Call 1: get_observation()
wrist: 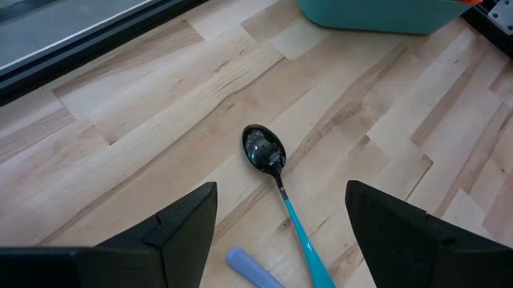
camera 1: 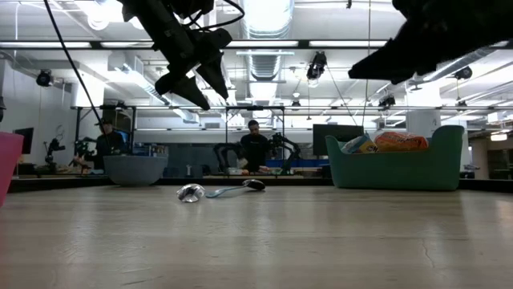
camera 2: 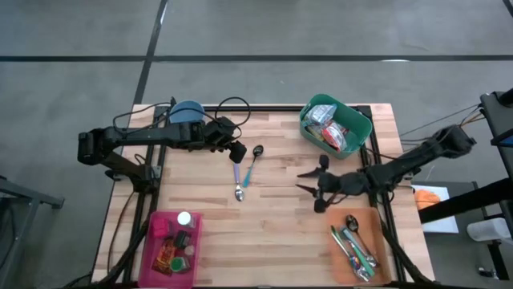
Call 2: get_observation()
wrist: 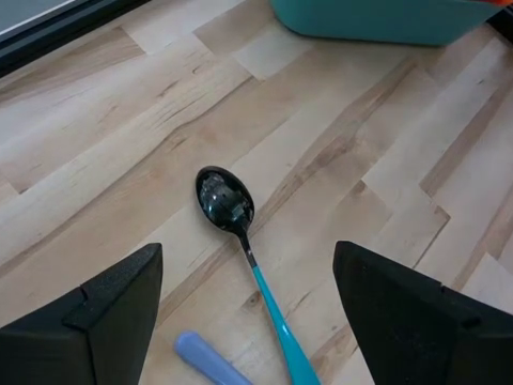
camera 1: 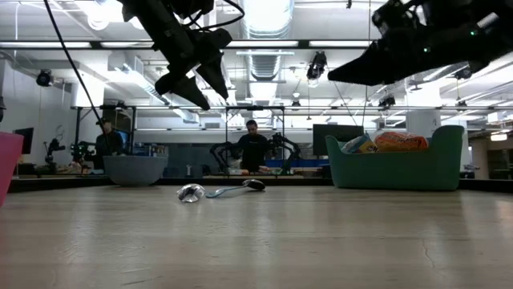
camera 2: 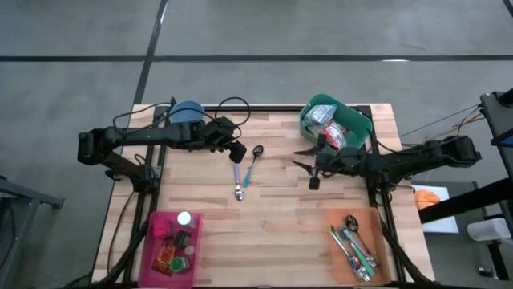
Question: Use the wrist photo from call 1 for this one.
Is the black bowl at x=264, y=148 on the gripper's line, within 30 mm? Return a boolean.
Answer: False

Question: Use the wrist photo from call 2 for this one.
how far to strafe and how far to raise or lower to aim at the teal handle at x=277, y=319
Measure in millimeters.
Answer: 34 mm right and 121 mm down.

